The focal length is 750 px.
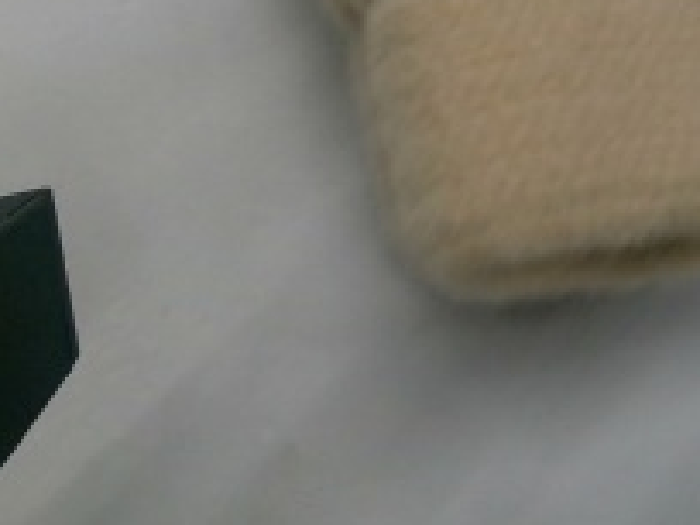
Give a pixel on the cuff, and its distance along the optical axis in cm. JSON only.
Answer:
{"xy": [585, 135], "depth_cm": 11.5}

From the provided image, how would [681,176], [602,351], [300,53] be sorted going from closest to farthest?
[681,176] → [602,351] → [300,53]

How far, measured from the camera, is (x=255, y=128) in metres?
0.156

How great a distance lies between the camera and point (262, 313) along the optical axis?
0.460ft

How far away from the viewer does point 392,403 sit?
0.444ft

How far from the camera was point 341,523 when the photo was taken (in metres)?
0.127

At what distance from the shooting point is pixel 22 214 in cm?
7.6

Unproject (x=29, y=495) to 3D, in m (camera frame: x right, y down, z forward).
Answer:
(-0.053, 0.038, 0.126)

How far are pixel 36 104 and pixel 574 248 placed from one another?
4.39 inches

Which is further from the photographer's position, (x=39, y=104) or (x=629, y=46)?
(x=39, y=104)

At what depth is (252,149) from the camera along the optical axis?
0.504 feet

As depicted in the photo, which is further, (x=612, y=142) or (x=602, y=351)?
(x=602, y=351)

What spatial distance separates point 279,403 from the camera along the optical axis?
0.134 m

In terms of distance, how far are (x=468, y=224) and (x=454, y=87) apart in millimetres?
24

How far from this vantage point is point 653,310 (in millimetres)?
146

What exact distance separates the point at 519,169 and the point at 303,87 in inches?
2.53

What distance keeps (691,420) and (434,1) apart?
9.1 centimetres

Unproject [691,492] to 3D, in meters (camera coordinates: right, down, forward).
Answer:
(0.062, 0.041, 0.132)
